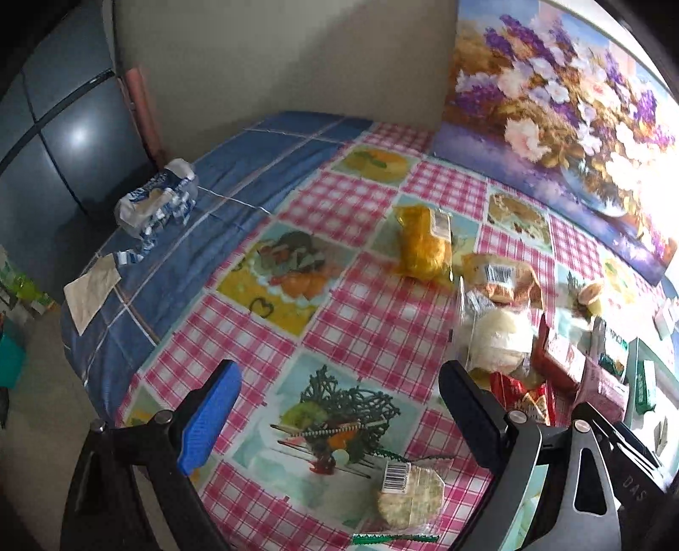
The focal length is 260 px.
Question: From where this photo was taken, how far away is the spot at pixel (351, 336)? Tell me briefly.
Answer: Depth: 227 millimetres.

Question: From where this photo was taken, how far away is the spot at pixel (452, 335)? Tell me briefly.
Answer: Depth: 205 millimetres.

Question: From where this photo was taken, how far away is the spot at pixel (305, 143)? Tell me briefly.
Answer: Depth: 432 millimetres.

